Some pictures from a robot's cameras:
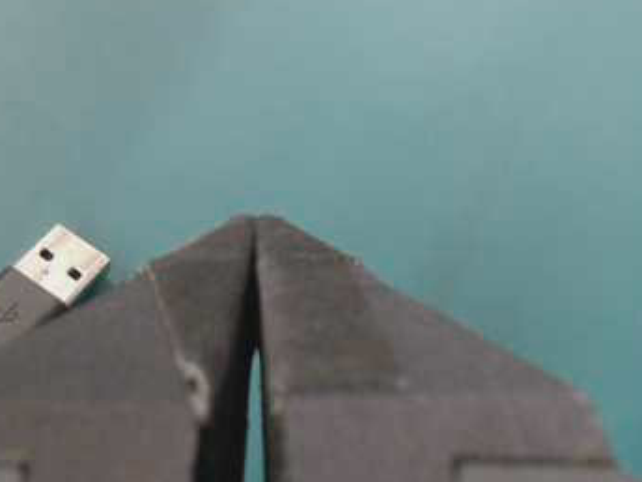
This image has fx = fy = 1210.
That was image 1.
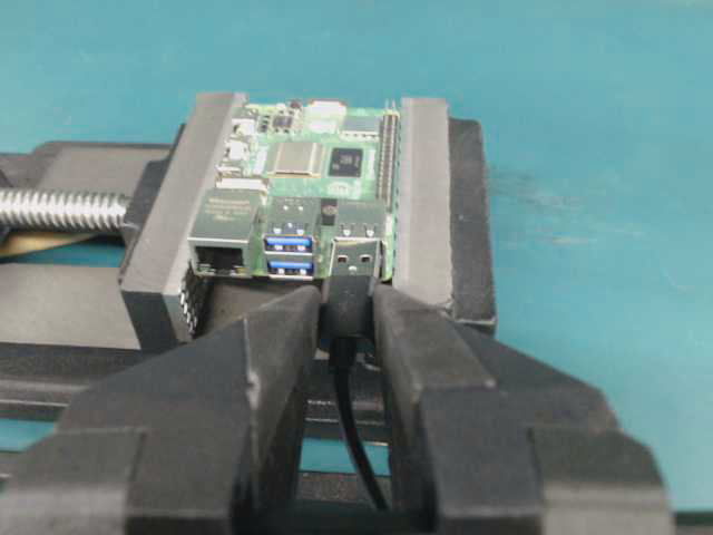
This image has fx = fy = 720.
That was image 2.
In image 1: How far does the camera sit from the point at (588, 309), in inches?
It's 9.2 inches away.

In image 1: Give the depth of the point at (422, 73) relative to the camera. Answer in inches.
9.9 inches, roughly.

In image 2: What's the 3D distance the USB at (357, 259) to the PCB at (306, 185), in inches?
Around 2.1 inches, point to point.

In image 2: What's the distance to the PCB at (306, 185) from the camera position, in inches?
It's roughly 9.0 inches from the lens.

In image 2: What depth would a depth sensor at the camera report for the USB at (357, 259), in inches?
Depth: 7.2 inches.

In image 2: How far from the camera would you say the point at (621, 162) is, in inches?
Its depth is about 12.9 inches.

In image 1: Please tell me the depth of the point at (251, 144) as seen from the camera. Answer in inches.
The point at (251, 144) sits about 9.2 inches away.

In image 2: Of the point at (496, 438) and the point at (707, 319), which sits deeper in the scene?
The point at (707, 319) is the more distant one.

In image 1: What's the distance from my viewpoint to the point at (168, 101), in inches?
That's 9.3 inches.

